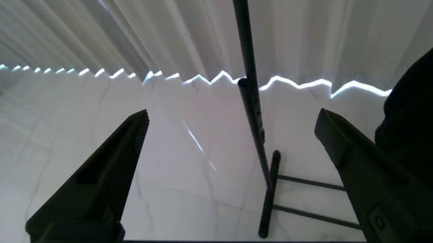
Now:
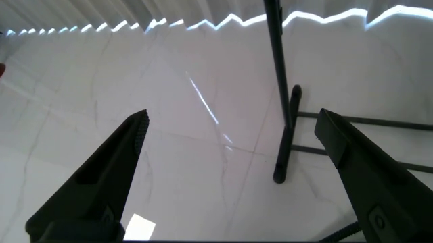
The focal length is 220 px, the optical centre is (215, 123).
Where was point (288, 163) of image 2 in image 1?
[270, 220]
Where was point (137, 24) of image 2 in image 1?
[134, 74]
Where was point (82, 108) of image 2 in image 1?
[82, 154]
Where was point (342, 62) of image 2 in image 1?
[312, 130]
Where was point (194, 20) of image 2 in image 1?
[189, 75]
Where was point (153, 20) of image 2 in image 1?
[150, 72]
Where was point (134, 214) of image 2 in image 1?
out of view
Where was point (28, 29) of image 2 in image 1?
[22, 66]
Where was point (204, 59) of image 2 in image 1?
[198, 115]
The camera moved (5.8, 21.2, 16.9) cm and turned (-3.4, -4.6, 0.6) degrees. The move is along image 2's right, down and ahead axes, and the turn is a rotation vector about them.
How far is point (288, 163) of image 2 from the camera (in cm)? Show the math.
Match in image 1: (270, 220)
Lens distortion: small
Without the rotation = (270, 220) rotated by (3.4, 4.6, -0.6) degrees = (289, 206)
Disparity in y = 206 − 163 = 43 px
Pixels from centre = 206 − 123 = 83 px
Depth = (focal length × move down − pixels from centre × move ahead) / disparity = (220 × 21.2 − 83 × 16.9) / 43 = (4664 − 1402.7) / 43 = 3261.3 / 43 = 75.8 cm
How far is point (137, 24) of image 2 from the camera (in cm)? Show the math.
Match in image 1: (134, 74)
Lens distortion: small
Without the rotation = (134, 74) rotated by (3.4, 4.6, -0.6) degrees = (152, 62)
Disparity in y = 62 − 24 = 38 px
Pixels from centre = 62 − 123 = -61 px
Depth = (focal length × move down − pixels from centre × move ahead) / disparity = (220 × 21.2 − (-61) × 16.9) / 38 = (4664 − (-1030.9)) / 38 = 5694.9 / 38 = 149.9 cm
